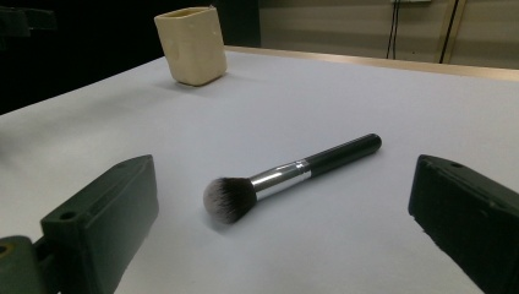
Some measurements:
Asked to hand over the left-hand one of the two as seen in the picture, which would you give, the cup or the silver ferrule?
The cup.
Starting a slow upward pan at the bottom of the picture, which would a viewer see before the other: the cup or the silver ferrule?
The silver ferrule.
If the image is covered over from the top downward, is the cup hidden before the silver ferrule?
Yes.
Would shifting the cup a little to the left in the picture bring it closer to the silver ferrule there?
No.
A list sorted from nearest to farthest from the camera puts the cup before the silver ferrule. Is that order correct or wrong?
Wrong.
